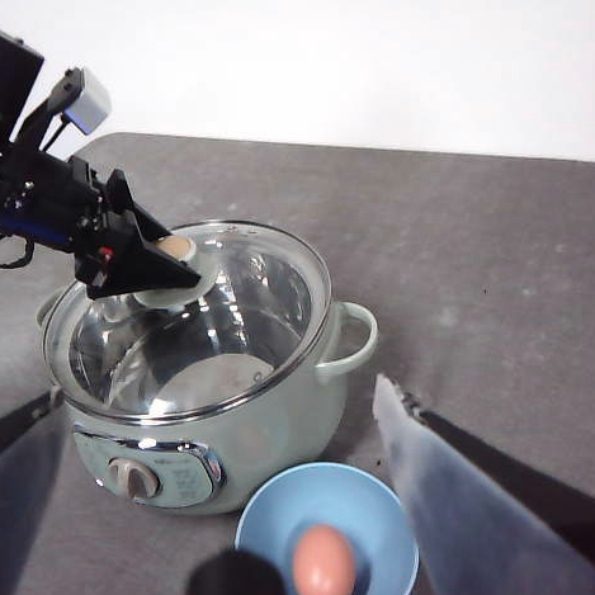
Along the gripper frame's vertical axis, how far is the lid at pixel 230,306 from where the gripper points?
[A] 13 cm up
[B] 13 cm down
B

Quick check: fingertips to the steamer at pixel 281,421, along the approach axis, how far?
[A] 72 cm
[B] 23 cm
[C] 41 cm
B

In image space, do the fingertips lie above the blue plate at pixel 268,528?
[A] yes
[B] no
A

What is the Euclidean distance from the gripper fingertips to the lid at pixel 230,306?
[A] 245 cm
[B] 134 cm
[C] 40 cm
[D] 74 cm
C

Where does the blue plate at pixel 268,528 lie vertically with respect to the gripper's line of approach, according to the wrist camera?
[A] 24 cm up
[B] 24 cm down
B

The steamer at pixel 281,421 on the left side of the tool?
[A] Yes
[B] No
B

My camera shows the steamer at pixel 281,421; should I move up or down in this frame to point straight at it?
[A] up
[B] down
B

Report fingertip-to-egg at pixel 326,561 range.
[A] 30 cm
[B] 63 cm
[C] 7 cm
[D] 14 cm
A

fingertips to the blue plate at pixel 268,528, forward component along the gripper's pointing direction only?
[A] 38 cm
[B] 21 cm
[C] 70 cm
B

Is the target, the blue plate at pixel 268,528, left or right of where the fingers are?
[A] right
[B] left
A

